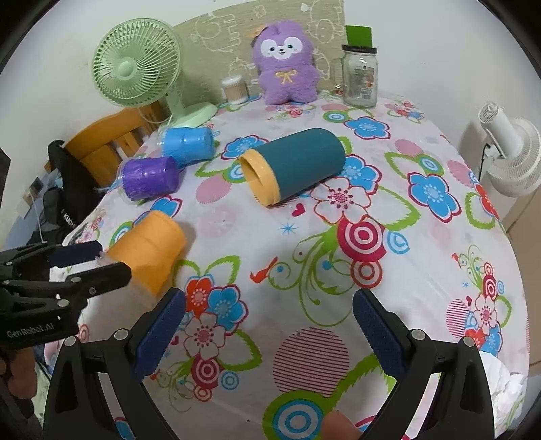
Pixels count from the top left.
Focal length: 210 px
point [412, 267] distance from viewpoint (cm) = 15
depth order point [328, 157] vs point [337, 95] - farther = point [337, 95]
Distance (point [412, 267], point [443, 245]) (cm) = 5
lens-to-point [443, 245] distance (cm) = 16
point [203, 239] z-depth (cm) = 22
point [337, 262] depth from viewpoint (cm) = 18
